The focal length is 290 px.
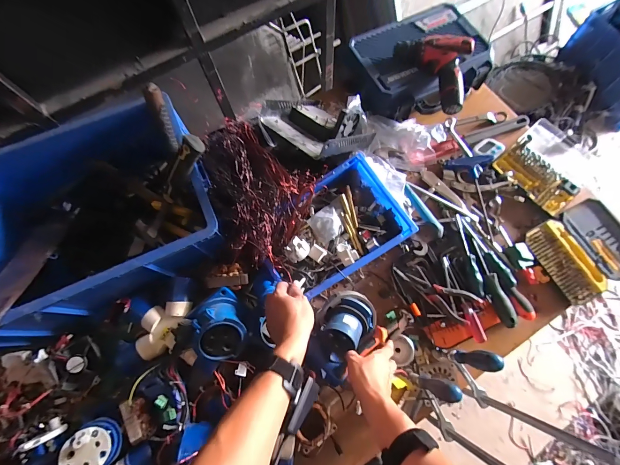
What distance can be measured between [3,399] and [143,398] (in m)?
0.284

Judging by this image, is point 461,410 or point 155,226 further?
point 461,410

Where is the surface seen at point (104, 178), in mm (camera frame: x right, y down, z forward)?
(-488, -129, 707)

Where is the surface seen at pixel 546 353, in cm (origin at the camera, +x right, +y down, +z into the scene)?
(105.7, 53.9, 127.9)

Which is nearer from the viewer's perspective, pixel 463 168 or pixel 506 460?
pixel 463 168

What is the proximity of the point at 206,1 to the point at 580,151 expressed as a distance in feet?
6.989

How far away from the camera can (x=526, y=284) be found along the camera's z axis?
65.9 cm

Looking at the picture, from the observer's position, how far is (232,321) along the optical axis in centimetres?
54.5

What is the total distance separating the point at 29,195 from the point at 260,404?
28.80 inches

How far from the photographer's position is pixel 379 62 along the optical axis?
2.451 ft

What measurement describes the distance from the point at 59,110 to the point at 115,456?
2.254ft

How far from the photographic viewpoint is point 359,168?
66.5 cm

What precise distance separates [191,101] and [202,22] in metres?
0.173

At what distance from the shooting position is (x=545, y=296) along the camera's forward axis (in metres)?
0.643

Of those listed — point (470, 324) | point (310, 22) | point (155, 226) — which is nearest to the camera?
point (470, 324)

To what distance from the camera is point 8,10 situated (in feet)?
2.342

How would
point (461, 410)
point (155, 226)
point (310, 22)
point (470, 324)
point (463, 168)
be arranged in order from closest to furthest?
point (470, 324) → point (155, 226) → point (463, 168) → point (310, 22) → point (461, 410)

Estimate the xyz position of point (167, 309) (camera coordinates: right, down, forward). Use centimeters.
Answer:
(-28.6, 15.5, 59.8)

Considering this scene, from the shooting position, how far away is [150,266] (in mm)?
533

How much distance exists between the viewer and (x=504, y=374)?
123.2 centimetres

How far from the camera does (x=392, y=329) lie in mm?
605

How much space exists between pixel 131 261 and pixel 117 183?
0.307 meters
